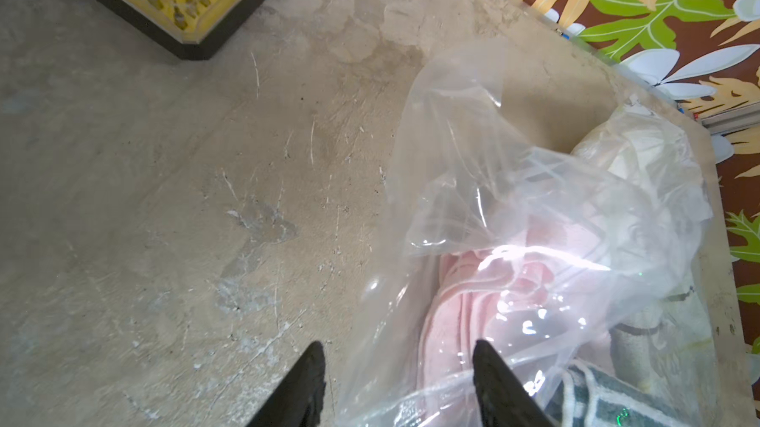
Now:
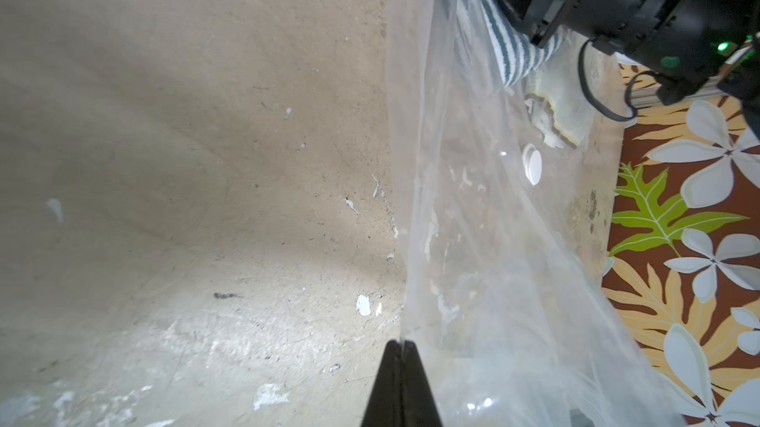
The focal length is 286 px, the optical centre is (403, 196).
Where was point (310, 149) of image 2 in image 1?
out of view
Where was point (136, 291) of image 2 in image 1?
out of view
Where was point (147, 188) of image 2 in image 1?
out of view
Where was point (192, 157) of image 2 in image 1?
out of view
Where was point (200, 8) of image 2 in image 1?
out of view
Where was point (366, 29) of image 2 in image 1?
out of view
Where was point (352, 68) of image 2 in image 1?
out of view
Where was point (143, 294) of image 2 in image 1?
out of view
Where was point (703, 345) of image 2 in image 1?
out of view
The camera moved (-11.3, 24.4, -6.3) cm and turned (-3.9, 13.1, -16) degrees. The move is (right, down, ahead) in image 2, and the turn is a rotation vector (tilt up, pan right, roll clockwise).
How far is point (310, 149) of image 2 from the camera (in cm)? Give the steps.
Same point in image 1: out of view, so can't triangulate
Depth by eye ≈ 17.5 cm
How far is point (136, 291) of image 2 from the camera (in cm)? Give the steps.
Same point in image 1: out of view, so can't triangulate
Depth by eye ≈ 12.6 cm
